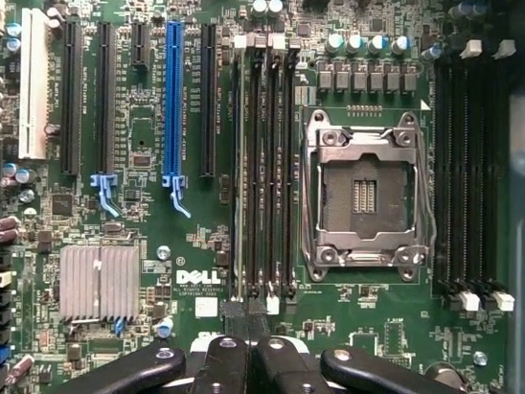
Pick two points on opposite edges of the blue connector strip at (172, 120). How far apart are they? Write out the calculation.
Physical size ≈ 11.0 cm
Edges: (168, 22), (177, 210)
Apparent size = √((177 − 168)² + (210 − 22)²) = 188 px
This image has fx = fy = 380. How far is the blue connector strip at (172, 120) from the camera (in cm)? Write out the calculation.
Depth = focal length × physical size ÷ apparent size = 380 × 11.0 ÷ 188 = 22.2 cm
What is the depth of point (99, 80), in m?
0.222
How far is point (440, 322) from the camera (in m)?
0.233
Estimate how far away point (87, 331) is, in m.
0.228
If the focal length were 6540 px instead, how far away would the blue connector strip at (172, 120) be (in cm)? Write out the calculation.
Depth = focal length × physical size ÷ apparent size = 6540 × 11.0 ÷ 188 = 382.7 cm
